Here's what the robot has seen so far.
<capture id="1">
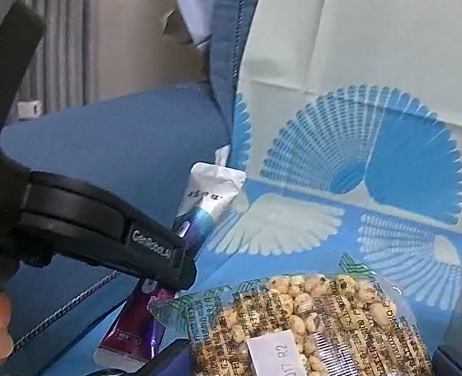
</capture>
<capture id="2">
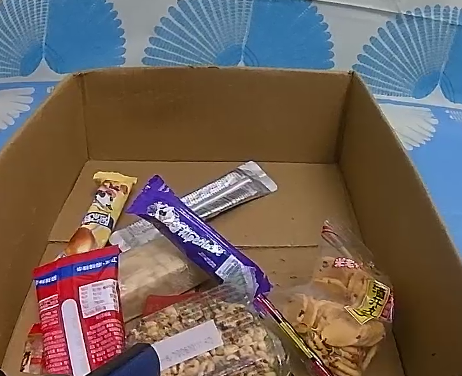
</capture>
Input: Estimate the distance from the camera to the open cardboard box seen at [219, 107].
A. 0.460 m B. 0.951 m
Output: A
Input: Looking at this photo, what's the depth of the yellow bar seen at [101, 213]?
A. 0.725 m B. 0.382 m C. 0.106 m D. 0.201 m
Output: B
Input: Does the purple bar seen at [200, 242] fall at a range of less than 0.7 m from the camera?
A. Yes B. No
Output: A
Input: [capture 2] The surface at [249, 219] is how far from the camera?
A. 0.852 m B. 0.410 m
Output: B
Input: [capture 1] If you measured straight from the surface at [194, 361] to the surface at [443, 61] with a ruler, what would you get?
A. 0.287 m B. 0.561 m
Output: B
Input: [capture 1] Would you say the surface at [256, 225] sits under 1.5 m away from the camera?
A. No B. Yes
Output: B
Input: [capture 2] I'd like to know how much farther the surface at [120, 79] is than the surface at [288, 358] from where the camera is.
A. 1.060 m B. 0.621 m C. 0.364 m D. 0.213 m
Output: D
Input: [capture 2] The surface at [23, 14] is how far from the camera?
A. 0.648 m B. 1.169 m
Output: A
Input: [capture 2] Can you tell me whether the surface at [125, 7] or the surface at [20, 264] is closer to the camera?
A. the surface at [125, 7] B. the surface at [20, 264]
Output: B
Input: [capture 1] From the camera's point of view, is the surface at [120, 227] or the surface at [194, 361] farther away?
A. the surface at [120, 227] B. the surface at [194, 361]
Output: A
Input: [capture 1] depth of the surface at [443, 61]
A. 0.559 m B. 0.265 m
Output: A
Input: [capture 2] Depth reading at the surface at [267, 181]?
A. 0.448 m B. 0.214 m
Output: A
